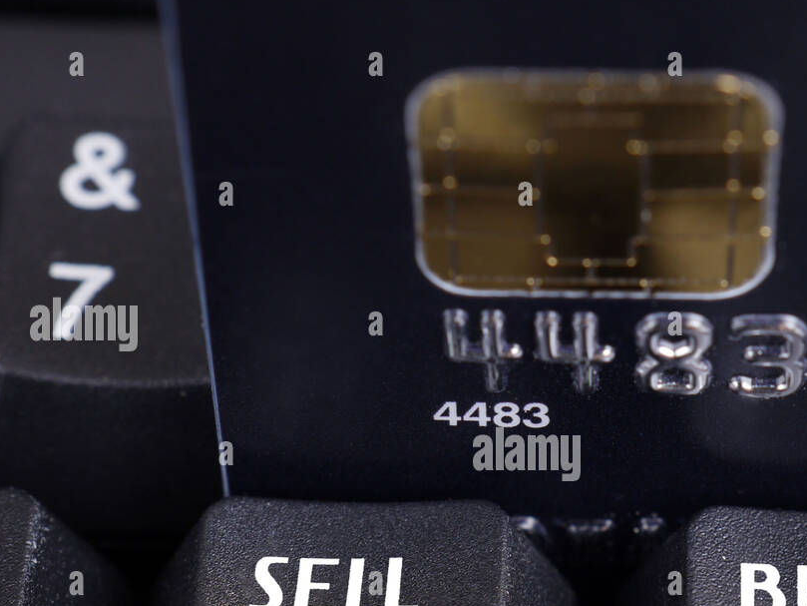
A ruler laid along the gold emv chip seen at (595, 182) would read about 1.3 cm.
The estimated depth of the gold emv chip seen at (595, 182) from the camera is 9.6 cm.
